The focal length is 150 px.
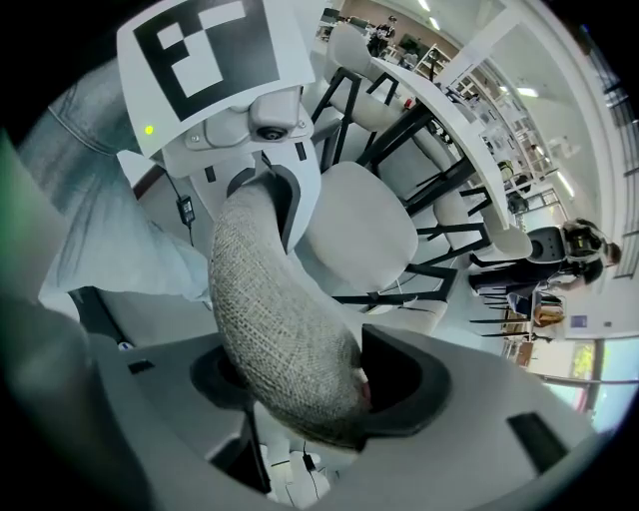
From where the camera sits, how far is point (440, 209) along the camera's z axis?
1.997 feet

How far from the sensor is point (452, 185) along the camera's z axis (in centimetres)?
46.1
